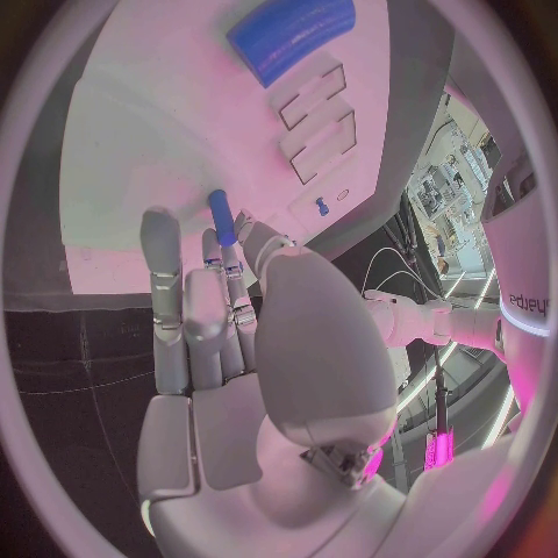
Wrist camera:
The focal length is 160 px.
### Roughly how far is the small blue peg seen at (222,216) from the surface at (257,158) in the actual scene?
Approx. 0.053m

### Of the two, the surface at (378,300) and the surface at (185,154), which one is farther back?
The surface at (378,300)

